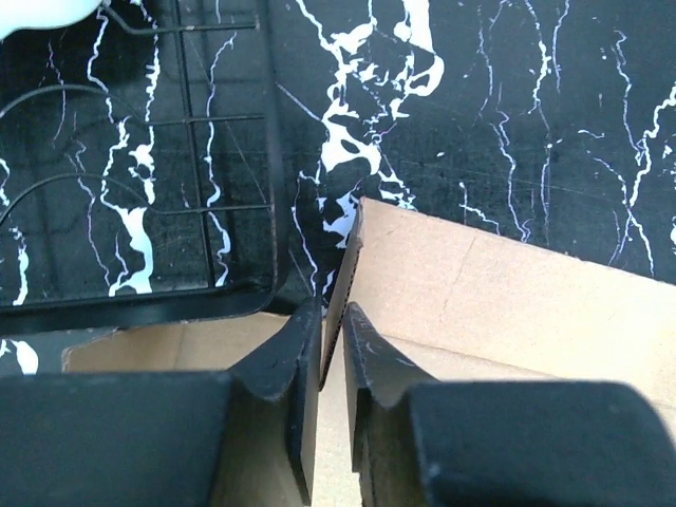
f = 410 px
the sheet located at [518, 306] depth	19.5 centimetres.
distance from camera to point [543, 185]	19.8 centimetres.
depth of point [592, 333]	19.9 centimetres.
